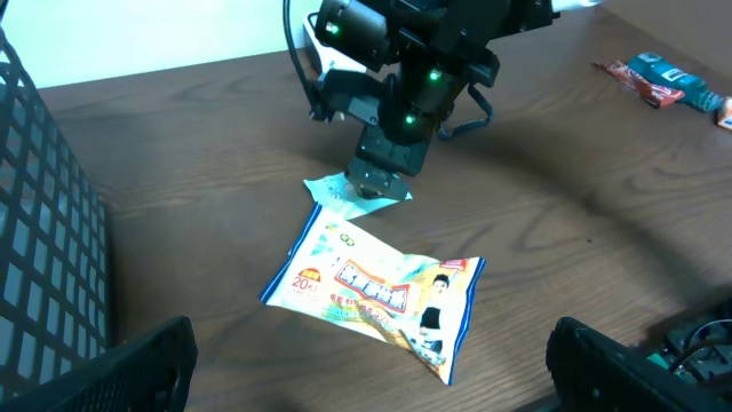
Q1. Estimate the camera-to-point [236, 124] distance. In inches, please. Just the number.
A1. 23.6

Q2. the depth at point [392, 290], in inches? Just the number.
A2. 16.4

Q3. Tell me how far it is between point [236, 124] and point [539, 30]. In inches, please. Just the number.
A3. 29.1

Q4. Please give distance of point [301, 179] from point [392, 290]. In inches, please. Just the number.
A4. 8.5

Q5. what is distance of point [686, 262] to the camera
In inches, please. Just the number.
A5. 19.1

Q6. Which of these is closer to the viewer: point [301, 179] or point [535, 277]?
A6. point [535, 277]

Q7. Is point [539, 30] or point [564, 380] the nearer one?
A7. point [564, 380]

